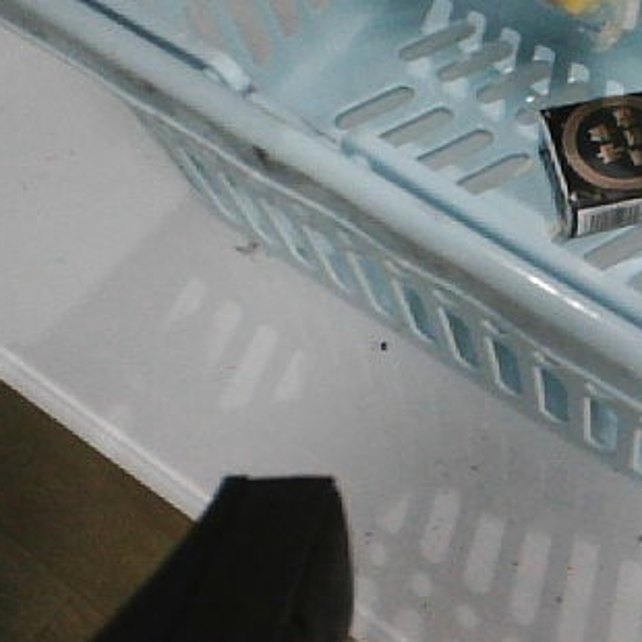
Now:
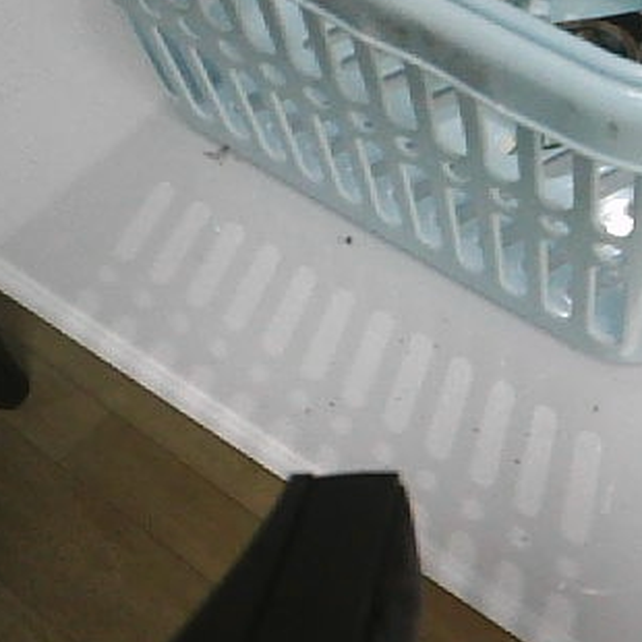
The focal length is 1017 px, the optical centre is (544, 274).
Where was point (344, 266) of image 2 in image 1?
[380, 374]
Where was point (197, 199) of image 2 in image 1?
[228, 299]
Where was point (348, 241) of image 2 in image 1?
[383, 346]
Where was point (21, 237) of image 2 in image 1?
[51, 343]
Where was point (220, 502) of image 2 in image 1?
hidden
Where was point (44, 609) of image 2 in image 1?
[90, 593]
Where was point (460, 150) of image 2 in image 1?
hidden
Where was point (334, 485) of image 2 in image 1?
on the gripper
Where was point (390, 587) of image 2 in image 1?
on the gripper
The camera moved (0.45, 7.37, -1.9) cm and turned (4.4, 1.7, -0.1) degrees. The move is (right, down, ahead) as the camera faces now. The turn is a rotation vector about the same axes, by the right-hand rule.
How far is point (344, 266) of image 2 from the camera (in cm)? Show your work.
Match in image 1: (380, 374)
Lens distortion: small
Without the rotation = (380, 374) rotated by (-4.4, -1.7, 0.1) degrees = (347, 454)
Shift in y = 454 - 266 = 188 px
Pixels from centre = 454 - 274 = 180 px
Depth = (focal length * move down - pixels from centre * move ahead) / shift = (1017 * 7.37 - 180 * (-1.9)) / 188 = (7495.29 - (-342)) / 188 = 7837.29 / 188 = 41.7 cm
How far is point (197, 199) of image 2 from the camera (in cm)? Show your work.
Match in image 1: (228, 299)
Lens distortion: small
Without the rotation = (228, 299) rotated by (-4.4, -1.7, 0.1) degrees = (193, 377)
Shift in y = 377 - 199 = 178 px
Pixels from centre = 377 - 274 = 103 px
Depth = (focal length * move down - pixels from centre * move ahead) / shift = (1017 * 7.37 - 103 * (-1.9)) / 178 = (7495.29 - (-195.7)) / 178 = 7690.99 / 178 = 43.2 cm
